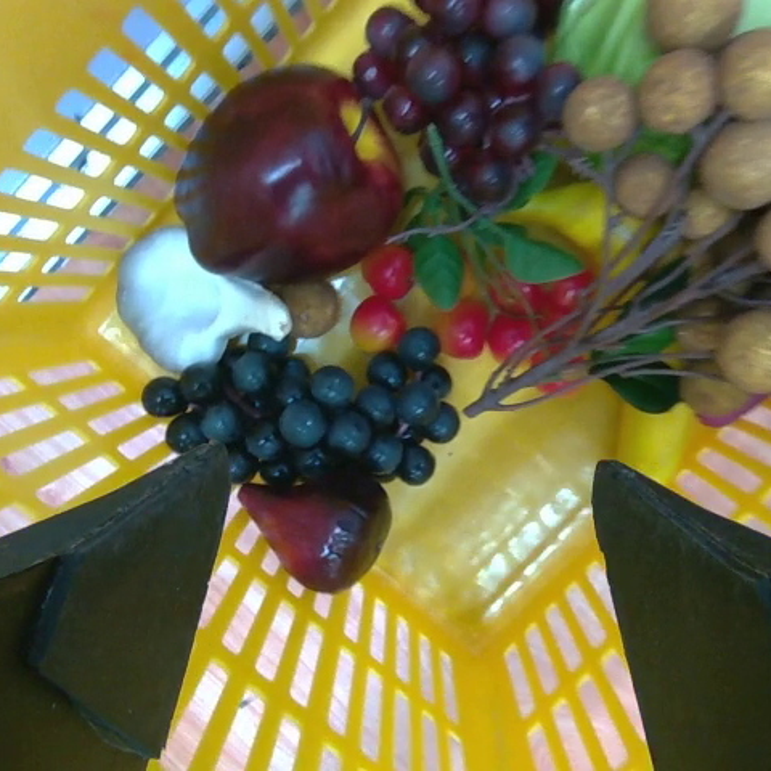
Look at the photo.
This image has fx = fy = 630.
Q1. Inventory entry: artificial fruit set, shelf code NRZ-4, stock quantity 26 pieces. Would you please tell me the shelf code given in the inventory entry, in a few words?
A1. NRZ-4

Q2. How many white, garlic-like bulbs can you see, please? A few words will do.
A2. One white bulb

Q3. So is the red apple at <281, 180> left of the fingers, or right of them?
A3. left

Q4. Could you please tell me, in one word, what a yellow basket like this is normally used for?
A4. Storage

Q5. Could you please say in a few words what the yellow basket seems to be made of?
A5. Yellow plastic

